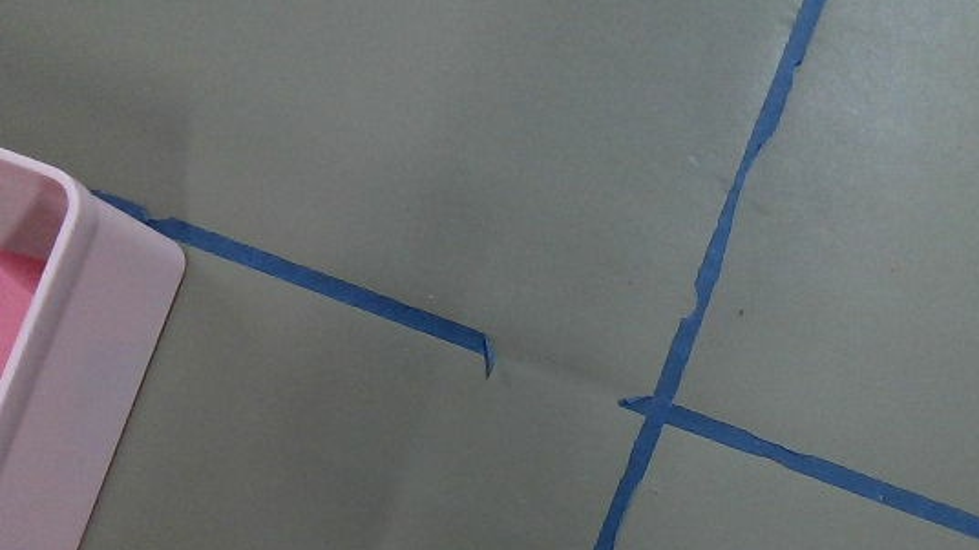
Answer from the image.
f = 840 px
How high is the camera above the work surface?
15.8 in.
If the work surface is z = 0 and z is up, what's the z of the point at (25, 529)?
2.1 in.
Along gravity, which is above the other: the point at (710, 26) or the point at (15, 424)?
The point at (15, 424).
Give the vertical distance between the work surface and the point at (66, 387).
2.5 in.
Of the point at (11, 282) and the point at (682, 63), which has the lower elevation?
The point at (682, 63).
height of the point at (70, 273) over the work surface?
3.6 in.
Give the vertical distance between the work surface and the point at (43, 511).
1.8 in.
